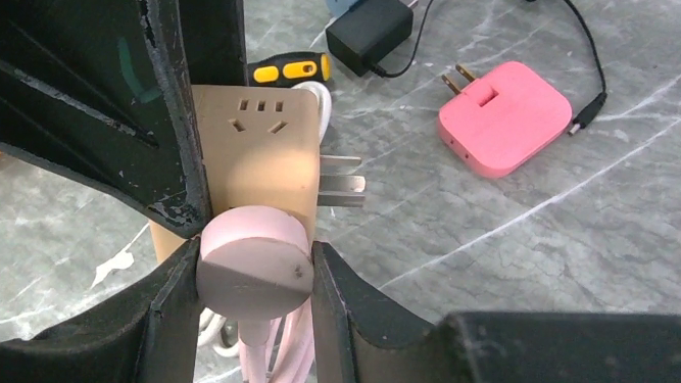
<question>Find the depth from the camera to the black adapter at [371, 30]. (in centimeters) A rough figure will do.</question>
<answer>~29cm</answer>
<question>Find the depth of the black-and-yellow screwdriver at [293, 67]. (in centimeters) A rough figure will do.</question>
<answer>~30cm</answer>
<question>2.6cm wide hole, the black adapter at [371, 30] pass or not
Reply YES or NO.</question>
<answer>NO</answer>
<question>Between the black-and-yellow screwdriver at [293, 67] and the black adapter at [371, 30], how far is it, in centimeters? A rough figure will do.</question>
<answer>~6cm</answer>
